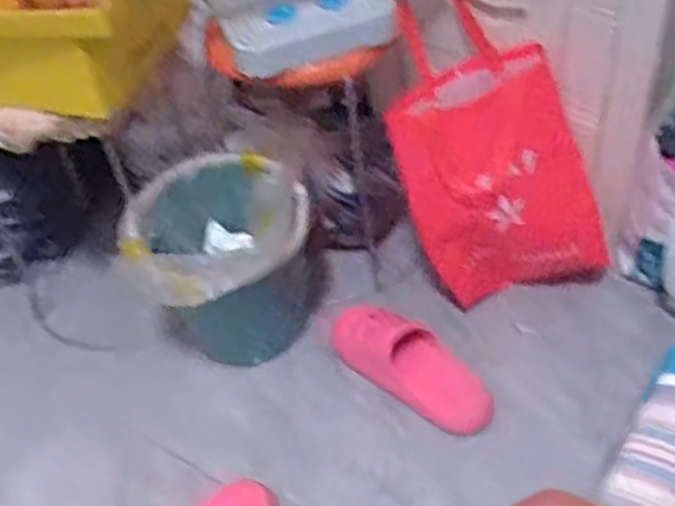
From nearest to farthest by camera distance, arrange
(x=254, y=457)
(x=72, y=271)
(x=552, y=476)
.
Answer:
(x=552, y=476) < (x=254, y=457) < (x=72, y=271)

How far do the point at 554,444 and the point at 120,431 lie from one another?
2.027 feet

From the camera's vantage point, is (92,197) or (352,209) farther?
(92,197)

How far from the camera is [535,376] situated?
116.3 cm

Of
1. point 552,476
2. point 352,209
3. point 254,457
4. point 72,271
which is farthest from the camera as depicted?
point 72,271

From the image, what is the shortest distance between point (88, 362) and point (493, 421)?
64.7cm

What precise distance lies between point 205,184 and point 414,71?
368 millimetres

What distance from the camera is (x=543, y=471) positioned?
1.056 meters

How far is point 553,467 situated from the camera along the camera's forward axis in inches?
41.68

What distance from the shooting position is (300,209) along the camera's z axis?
1.118 metres

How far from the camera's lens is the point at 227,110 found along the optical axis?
144.2 cm

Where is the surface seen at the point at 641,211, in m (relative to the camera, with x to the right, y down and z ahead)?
(0.442, -0.061, 1.158)

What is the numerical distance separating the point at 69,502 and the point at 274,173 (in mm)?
536

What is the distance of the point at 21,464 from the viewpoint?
1.190 metres

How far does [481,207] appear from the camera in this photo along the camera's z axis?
44.31 inches

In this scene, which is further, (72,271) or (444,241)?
(72,271)

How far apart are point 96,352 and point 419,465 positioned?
57.7 cm

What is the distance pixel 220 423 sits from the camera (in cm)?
118.4

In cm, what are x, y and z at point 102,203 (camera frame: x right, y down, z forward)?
(-46.1, -9.7, 161.7)

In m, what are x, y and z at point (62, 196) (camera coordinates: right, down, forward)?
(-0.514, -0.106, 1.550)

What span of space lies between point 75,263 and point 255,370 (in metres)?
0.515

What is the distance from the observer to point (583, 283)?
4.157ft

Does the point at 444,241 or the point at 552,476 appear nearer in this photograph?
the point at 552,476
